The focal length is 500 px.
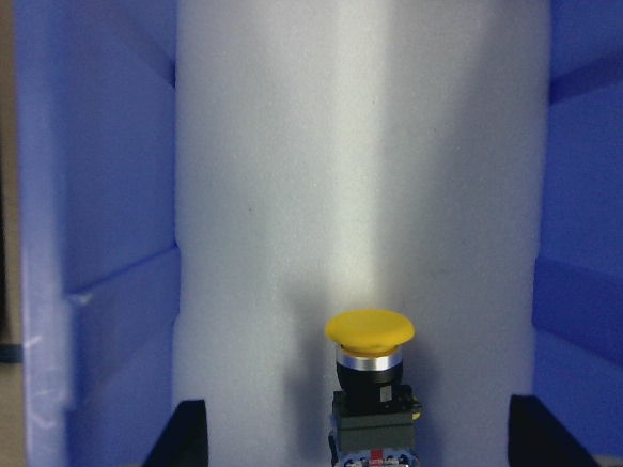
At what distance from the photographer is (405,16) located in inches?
9.12

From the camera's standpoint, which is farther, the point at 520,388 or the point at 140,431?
the point at 520,388

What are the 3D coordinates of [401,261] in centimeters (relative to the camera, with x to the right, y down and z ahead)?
(4.3, 1.3, 23.9)

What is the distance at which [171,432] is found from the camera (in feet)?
0.413

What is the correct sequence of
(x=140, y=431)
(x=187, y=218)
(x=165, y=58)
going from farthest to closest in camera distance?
1. (x=187, y=218)
2. (x=165, y=58)
3. (x=140, y=431)

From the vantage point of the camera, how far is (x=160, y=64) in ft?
0.673

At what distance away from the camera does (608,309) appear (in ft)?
0.626

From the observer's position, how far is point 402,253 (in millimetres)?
238

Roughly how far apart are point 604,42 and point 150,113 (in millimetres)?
183

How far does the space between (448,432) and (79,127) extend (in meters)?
0.213

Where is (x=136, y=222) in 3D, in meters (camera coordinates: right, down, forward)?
(-0.063, -0.004, 0.179)

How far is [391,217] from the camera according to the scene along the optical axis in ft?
0.778

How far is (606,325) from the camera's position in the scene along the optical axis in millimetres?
192

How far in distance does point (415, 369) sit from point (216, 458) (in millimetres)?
106

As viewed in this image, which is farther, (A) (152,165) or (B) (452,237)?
(B) (452,237)

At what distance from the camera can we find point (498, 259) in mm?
240

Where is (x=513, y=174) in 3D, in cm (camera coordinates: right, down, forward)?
(9.7, -2.8, 23.8)

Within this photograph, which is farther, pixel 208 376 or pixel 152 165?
pixel 208 376

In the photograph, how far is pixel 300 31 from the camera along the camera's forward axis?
23.0cm

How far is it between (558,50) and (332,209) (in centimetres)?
12.8

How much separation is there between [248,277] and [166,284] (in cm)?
4.0

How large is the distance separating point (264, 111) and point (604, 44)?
0.145 m

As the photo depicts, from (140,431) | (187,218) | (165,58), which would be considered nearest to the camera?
(140,431)
